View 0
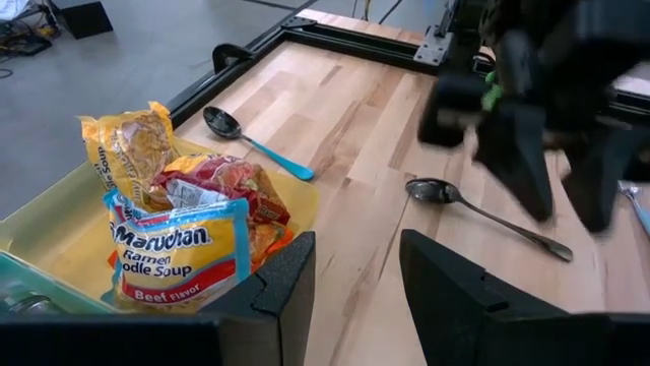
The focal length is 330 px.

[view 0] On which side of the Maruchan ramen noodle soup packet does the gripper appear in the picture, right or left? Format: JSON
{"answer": "right"}
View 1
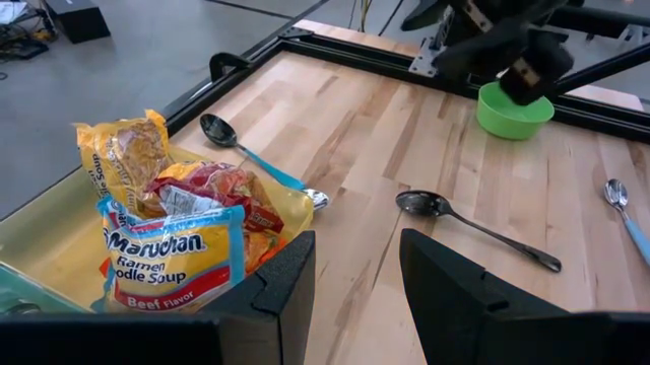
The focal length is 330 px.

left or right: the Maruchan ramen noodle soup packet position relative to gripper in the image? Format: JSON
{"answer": "left"}
